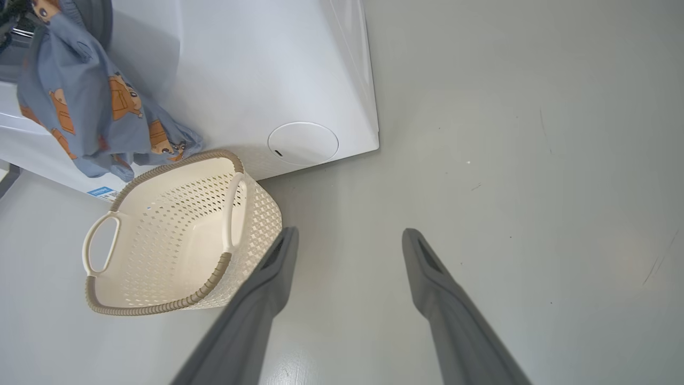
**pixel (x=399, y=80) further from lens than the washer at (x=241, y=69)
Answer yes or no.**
Yes

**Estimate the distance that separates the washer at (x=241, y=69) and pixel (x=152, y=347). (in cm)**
51.8 cm

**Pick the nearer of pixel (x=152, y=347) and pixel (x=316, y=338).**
Pixel (x=316, y=338)

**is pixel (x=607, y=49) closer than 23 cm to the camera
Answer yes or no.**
No

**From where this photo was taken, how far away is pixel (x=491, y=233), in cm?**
32.6 cm

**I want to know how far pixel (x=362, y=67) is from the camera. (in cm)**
37.8 cm

